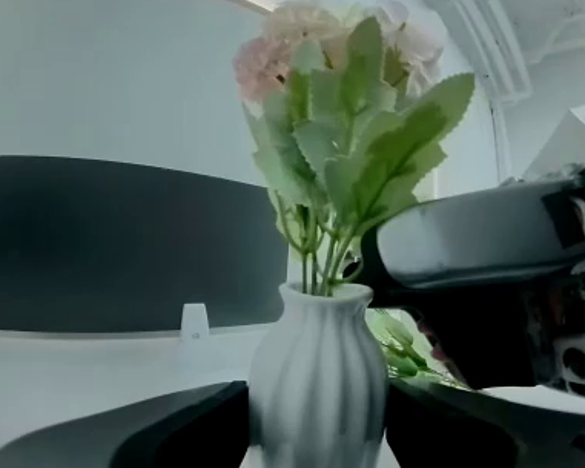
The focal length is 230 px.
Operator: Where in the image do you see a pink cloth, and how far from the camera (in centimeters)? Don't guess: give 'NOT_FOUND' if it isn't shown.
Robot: NOT_FOUND
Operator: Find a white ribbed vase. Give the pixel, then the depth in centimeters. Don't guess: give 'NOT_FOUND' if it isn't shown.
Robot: [315, 430], 5.6 cm
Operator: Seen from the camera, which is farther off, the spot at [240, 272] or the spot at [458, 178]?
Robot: the spot at [458, 178]
